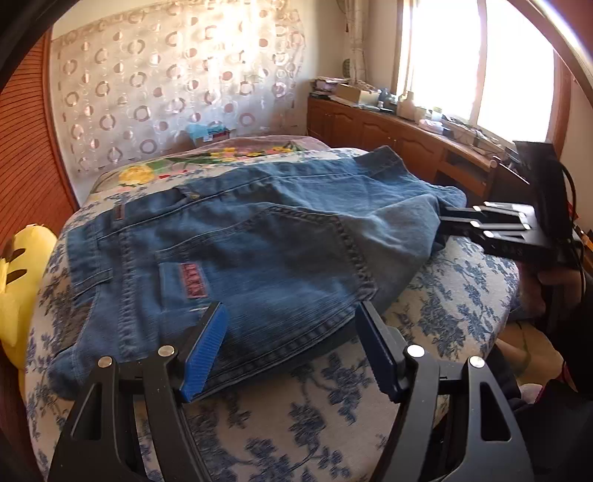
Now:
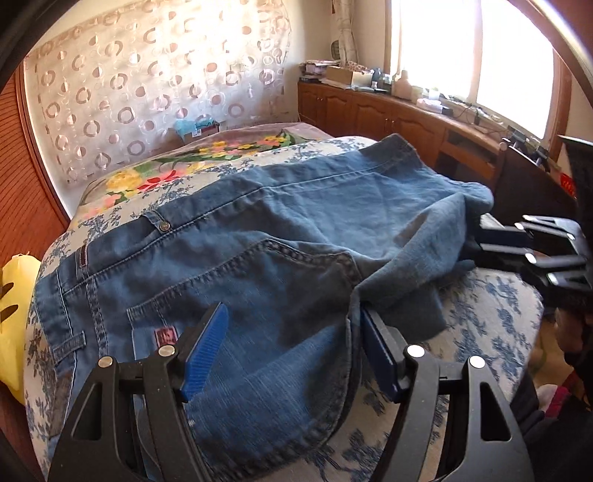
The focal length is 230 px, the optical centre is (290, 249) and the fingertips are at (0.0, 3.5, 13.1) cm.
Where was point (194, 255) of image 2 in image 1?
[216, 218]
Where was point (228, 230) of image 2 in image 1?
[243, 203]
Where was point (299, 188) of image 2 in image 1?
[300, 180]
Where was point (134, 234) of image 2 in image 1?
[167, 200]
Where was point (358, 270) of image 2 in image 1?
[345, 226]
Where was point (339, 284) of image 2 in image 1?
[330, 236]
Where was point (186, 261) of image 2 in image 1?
[209, 222]
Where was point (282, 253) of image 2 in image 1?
[283, 213]
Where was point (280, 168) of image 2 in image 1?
[286, 165]
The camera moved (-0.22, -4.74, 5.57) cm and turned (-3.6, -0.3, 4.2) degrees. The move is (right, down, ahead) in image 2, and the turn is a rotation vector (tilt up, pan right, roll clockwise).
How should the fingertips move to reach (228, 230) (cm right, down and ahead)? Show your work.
Same point in image 1: (243, 203)
Lens distortion: small
With the camera's turn undone = (243, 203) rotated by (3.6, 0.3, -4.2) degrees = (240, 191)
Disparity in y = 191 − 230 = -39 px
Pixels from centre = 191 − 249 = -58 px
Depth = (focal length × move down − pixels from centre × move ahead) ÷ disparity = (230 × (-4.74) − (-58) × 5.57) ÷ (-39) = (-1090.2 − (-323.06)) ÷ (-39) = -767.14 ÷ (-39) = 19.7 cm
Right of the camera ≈ -5.5 cm
Down from the camera ≈ -1.7 cm
From the fingertips = (right, down, depth) − fingertips = (-5.5, -1.7, 19.7) − (0.0, 3.5, 13.1) = (-5.5, -5.2, 6.6) cm
Would the fingertips close on that exact spot? no
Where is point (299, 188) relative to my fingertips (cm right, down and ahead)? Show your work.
Same point in image 1: (300, 180)
Lens distortion: small
With the camera's turn undone = (300, 180) rotated by (3.6, 0.3, -4.2) degrees = (296, 163)
Disparity in y = 163 − 188 = -25 px
Pixels from centre = 163 − 249 = -86 px
Depth = (focal length × move down − pixels from centre × move ahead) ÷ disparity = (230 × (-4.74) − (-86) × 5.57) ÷ (-25) = (-1090.2 − (-479.02)) ÷ (-25) = -611.18 ÷ (-25) = 24.4 cm
Right of the camera ≈ 1.0 cm
Down from the camera ≈ -6.7 cm
From the fingertips = (right, down, depth) − fingertips = (1.0, -6.7, 24.4) − (0.0, 3.5, 13.1) = (1.0, -10.2, 11.3) cm
Would the fingertips close on that exact spot? no
